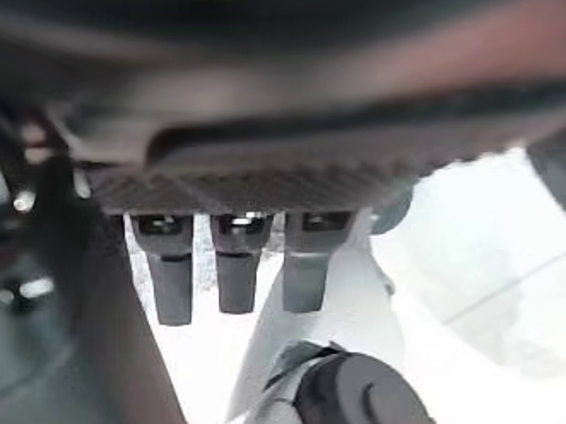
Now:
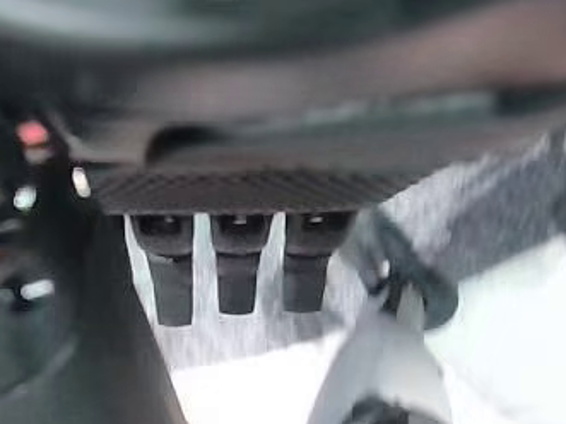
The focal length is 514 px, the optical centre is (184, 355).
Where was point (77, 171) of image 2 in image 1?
on the gripper
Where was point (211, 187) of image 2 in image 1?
on the gripper
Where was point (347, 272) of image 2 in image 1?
hidden
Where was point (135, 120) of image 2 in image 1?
on the gripper
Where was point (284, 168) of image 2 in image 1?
on the gripper
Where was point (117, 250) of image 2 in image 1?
on the gripper
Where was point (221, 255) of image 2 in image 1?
on the gripper
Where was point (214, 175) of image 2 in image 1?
on the gripper
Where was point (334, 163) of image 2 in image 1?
on the gripper
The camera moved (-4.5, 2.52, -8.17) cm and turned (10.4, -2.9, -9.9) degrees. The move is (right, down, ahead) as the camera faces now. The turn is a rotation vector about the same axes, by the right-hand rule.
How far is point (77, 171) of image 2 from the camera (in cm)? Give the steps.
Match in image 1: it moves with the camera, so can't triangulate
Depth ≈ 6.3 cm
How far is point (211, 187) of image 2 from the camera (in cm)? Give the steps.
Match in image 1: it moves with the camera, so can't triangulate
Depth ≈ 7.2 cm
